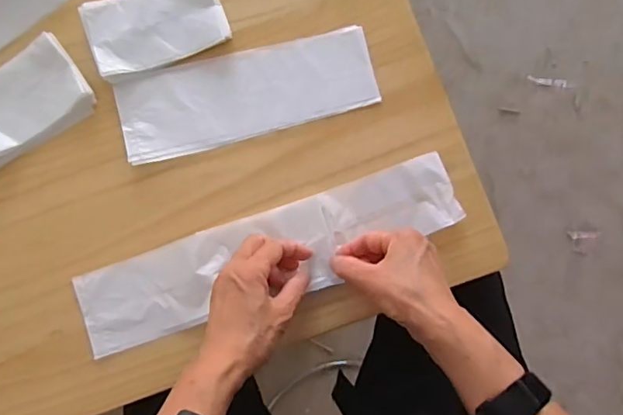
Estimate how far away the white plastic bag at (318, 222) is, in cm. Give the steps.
Edge pixels: (84, 320), (454, 195)
Real size ≈ 36.1 cm
Size in pixels = sqrt((454 - 84)^2 + (320 - 195)^2) = 391 px
Focal length ≈ 530 px
Distance from the camera = focal length * real size / size in pixels = 530 * 36.1 / 391 = 48.9 cm
